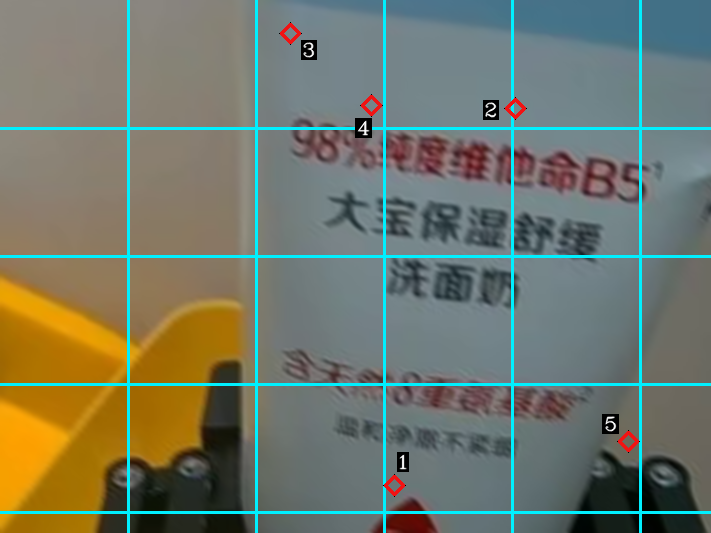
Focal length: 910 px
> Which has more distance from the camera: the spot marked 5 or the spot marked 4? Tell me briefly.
Farther: the spot marked 5
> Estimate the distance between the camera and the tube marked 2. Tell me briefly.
Close to 0.086 m.
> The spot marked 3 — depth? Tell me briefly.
Approximately 0.085 m.
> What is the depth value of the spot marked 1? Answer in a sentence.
Its depth is about 0.119 m.
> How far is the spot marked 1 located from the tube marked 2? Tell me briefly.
Approximately 0.055 m.
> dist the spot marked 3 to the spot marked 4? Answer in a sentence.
They're about 0.010 m apart.
